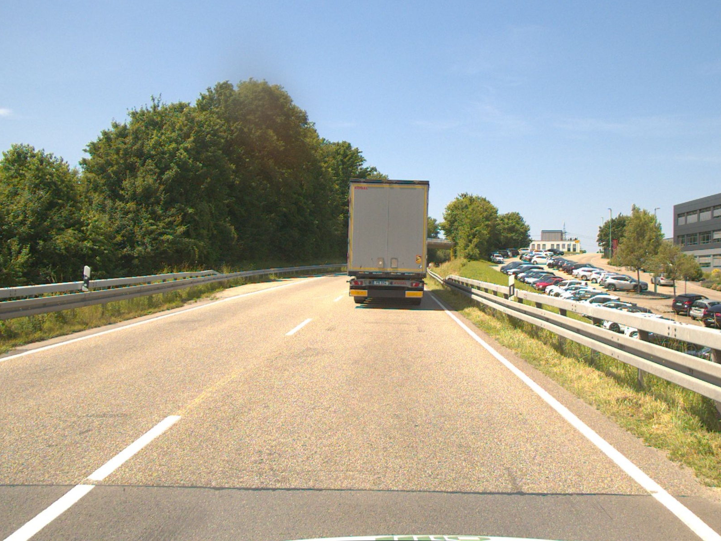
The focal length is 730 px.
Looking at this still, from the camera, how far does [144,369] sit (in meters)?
10.6

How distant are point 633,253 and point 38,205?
57.9 meters

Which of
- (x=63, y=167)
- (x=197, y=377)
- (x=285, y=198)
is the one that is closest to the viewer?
(x=197, y=377)

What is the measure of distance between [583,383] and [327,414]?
3.72 meters

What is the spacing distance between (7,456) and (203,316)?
49.2ft

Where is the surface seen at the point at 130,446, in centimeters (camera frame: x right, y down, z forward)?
(-194, 142, 627)

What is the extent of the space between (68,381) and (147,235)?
3372 cm

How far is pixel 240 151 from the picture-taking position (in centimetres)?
5809

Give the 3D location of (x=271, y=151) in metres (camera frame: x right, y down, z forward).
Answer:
(-7.67, -9.81, 63.20)

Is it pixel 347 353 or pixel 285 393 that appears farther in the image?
pixel 347 353

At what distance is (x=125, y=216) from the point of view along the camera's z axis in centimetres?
4280

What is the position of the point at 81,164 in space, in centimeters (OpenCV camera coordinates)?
(-1685, -612, 4487)

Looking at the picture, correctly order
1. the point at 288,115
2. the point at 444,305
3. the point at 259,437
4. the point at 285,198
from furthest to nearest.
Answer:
the point at 285,198, the point at 288,115, the point at 444,305, the point at 259,437

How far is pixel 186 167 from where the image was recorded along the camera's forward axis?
4522 centimetres

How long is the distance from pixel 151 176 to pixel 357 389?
124 feet

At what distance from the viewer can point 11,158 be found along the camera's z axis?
37.8 m

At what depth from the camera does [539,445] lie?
633 centimetres

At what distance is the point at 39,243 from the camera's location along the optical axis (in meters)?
36.3

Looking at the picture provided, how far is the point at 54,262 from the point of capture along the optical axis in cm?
3542

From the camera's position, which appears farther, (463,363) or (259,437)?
(463,363)

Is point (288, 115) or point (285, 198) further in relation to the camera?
point (285, 198)

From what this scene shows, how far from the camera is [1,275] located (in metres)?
32.6

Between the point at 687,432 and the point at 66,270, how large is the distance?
3470cm
